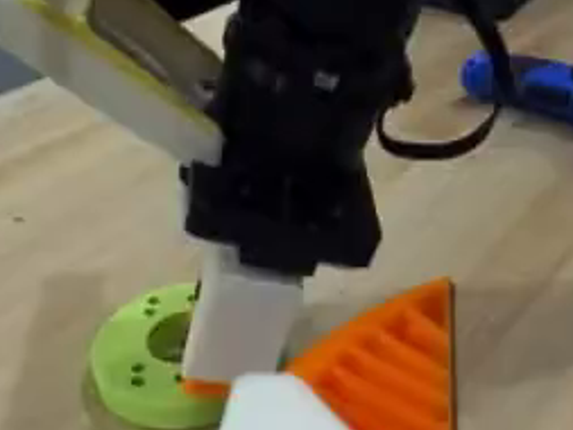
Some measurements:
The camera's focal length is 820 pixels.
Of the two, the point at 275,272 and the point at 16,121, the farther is the point at 16,121.
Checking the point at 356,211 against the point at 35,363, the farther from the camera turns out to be the point at 35,363.
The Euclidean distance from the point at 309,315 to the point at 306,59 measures 7.9 inches.
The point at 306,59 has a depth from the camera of 10.7 inches.
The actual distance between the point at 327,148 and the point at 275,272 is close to 1.9 inches.
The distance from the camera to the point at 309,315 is 17.5 inches.
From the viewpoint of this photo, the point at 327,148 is 11.5 inches away.
